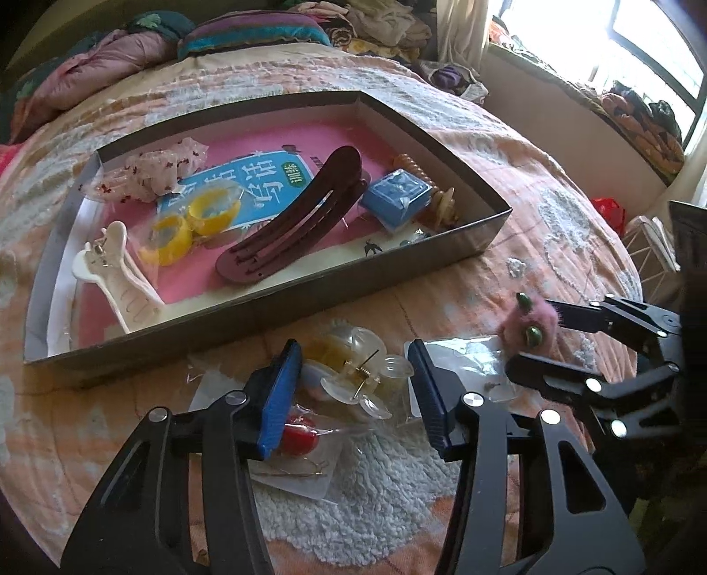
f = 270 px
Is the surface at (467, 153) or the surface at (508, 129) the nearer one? The surface at (467, 153).
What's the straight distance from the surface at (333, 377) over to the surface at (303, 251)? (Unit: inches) About 3.0 inches.
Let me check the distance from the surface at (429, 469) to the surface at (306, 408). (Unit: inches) About 2.6 inches.
